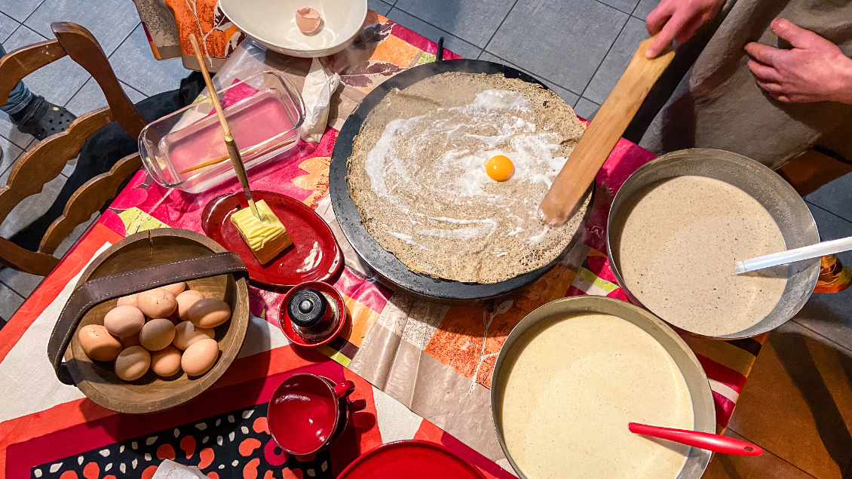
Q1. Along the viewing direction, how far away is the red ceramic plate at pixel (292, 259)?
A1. That's 89.3cm.

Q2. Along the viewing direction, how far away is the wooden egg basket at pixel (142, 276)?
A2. That's 66.5cm.

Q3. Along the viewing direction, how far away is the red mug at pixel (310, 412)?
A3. That's 77.1cm.

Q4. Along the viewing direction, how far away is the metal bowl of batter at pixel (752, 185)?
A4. That's 83.4cm.

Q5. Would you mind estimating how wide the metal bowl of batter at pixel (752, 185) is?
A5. Maybe 30.5cm.

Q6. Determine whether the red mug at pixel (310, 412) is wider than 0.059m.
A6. Yes

